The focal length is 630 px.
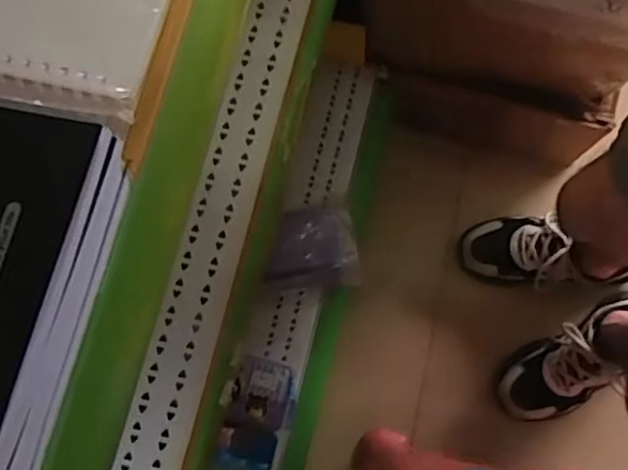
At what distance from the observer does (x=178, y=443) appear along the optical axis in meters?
0.532

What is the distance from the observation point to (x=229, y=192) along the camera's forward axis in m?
0.569

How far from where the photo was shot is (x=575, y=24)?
65.1 centimetres

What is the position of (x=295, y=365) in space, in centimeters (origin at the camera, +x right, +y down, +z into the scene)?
(-2.4, 17.5, 84.1)

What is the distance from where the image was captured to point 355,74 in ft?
2.983

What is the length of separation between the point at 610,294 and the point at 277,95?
2.156ft

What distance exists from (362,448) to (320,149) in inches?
17.59

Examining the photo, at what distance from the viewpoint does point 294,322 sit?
852mm

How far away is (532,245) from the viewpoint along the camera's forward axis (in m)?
0.933

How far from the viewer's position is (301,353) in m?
0.844

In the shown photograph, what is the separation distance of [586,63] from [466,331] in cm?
44.0

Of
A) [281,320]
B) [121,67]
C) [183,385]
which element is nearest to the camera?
[121,67]

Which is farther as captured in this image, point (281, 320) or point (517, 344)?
point (517, 344)

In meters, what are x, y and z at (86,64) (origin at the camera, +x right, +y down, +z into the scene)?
(-0.096, -0.072, 0.270)

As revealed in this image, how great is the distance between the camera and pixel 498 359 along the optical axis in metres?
0.965

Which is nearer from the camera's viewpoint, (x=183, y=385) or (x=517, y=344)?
(x=183, y=385)

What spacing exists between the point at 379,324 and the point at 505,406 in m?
0.229

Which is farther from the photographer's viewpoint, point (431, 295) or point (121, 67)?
point (431, 295)

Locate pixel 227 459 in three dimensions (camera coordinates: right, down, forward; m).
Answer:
(-0.105, 0.274, 0.772)

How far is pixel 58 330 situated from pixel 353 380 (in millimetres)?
772

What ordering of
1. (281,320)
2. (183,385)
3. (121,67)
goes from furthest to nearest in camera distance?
(281,320), (183,385), (121,67)

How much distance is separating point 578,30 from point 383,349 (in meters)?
0.549

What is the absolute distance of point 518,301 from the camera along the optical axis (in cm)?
99.4
